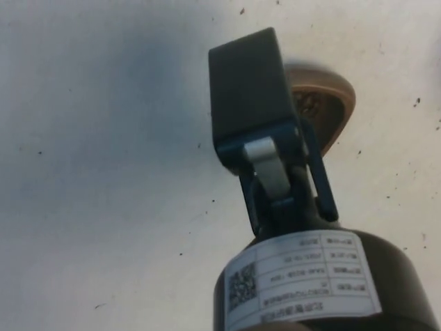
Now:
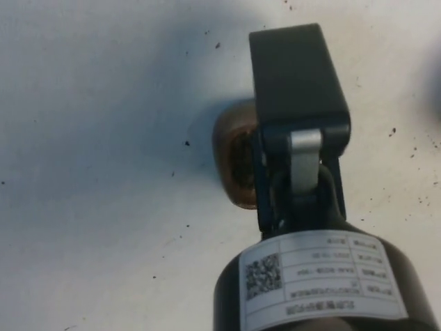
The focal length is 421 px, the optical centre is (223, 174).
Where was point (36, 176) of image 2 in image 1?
[70, 148]
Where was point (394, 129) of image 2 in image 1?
[418, 100]
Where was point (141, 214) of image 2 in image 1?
[168, 188]
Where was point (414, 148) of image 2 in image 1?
[439, 120]
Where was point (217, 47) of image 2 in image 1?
[240, 14]
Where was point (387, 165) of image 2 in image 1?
[412, 138]
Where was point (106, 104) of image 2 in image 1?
[134, 74]
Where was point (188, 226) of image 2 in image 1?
[213, 201]
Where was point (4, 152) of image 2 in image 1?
[41, 123]
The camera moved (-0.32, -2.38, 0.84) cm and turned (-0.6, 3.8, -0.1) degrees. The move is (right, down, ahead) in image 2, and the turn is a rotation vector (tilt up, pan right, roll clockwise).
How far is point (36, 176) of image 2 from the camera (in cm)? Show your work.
In image 1: (70, 148)
Lens distortion: small
With the camera's turn undone = (70, 148) rotated by (0.6, -3.8, 0.1) degrees = (37, 143)
Disparity in y = 143 − 176 = -33 px
Pixels from centre = 143 − 174 = -31 px
Depth = (focal length × move down − pixels from centre × move ahead) ÷ disparity = (421 × (-2.38) − (-31) × 0.84) ÷ (-33) = (-1001.98 − (-26.04)) ÷ (-33) = -975.94 ÷ (-33) = 29.6 cm
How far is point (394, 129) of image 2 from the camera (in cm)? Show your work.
In image 1: (418, 100)
Lens distortion: small
With the camera's turn undone = (418, 100) rotated by (0.6, -3.8, 0.1) degrees = (386, 98)
Disparity in y = 98 − 129 = -31 px
Pixels from centre = 98 − 174 = -76 px
Depth = (focal length × move down − pixels from centre × move ahead) ÷ disparity = (421 × (-2.38) − (-76) × 0.84) ÷ (-31) = (-1001.98 − (-63.84)) ÷ (-31) = -938.14 ÷ (-31) = 30.3 cm
